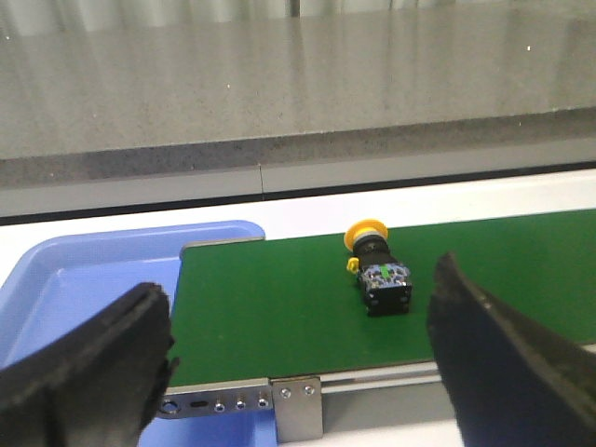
Q: what depth is the point at (394, 317) at
A. 204 millimeters
B. 348 millimeters
C. 595 millimeters
A: B. 348 millimeters
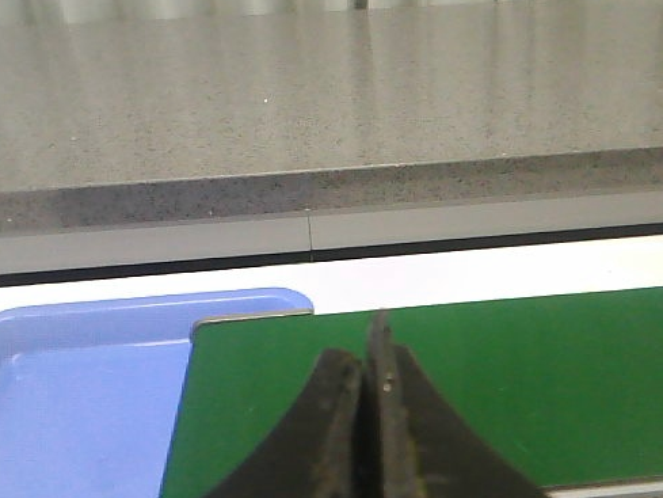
Q: what depth is the point at (343, 118) at
A. 674 millimeters
B. 309 millimeters
A: A. 674 millimeters
